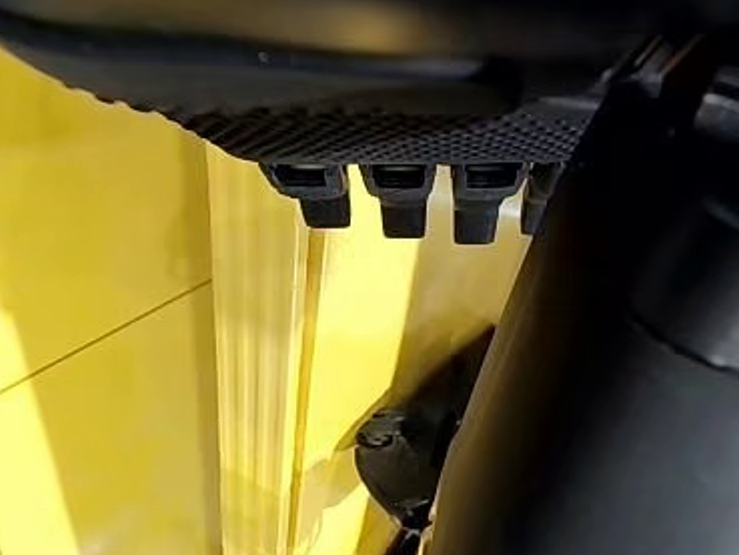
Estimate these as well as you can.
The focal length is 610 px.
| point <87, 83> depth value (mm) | 71 |
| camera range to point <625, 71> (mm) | 59 |
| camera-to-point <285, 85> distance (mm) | 66 |
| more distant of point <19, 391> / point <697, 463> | point <19, 391> |
